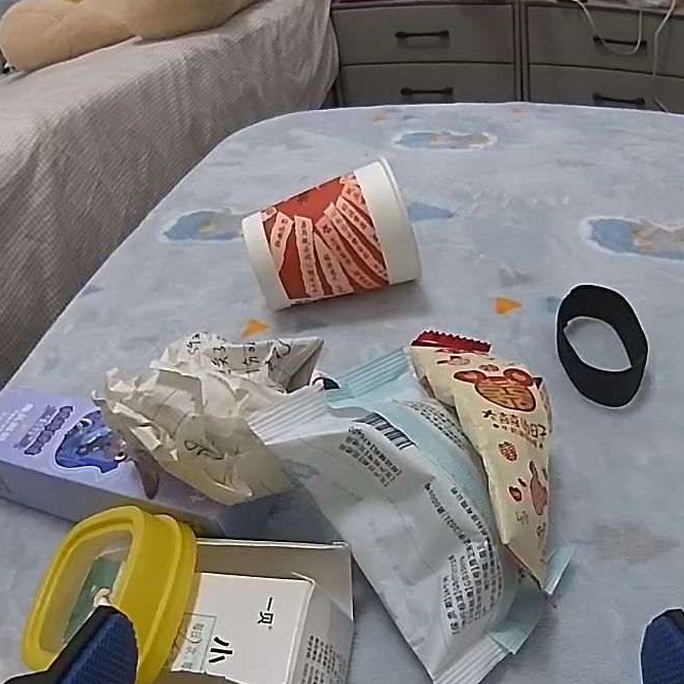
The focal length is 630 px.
Q: How wide should I open the fingers to get around the red-and-white paper cup? (Unit: inches) Reply in plain English.
A: My estimate is 3.2 inches.
Q: Compare the yellow lid at (118, 567) with the purple box at (43, 451): which one is closer to the camera? Reply in plain English.
A: The yellow lid is nearer the lens.
Q: What is the depth value of the red-and-white paper cup? (Unit: inches) Reply in plain English.
A: About 11.7 inches from the camera.
